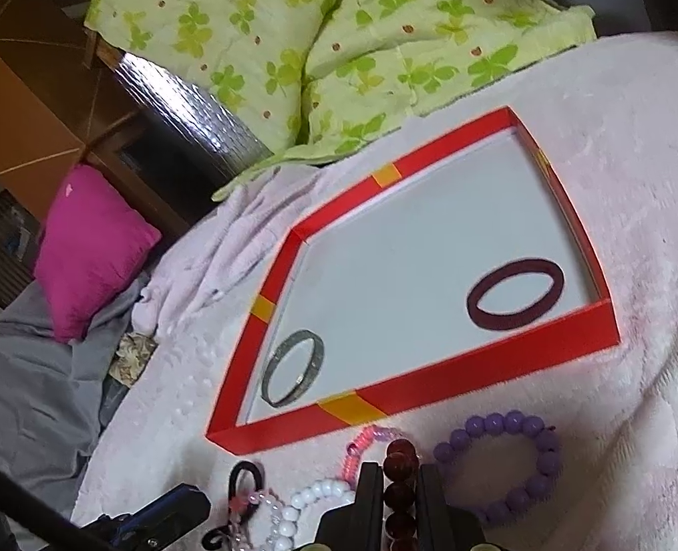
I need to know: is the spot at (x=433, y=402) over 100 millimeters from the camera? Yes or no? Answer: yes
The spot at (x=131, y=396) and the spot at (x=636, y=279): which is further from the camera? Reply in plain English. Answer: the spot at (x=131, y=396)
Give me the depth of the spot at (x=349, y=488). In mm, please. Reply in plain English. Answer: Approximately 190 millimeters.
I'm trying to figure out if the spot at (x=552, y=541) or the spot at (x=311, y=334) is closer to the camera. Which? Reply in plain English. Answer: It's the spot at (x=552, y=541).
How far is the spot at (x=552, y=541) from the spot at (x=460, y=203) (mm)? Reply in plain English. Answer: 253 millimeters or so.
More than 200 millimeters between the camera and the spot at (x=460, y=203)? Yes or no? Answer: yes
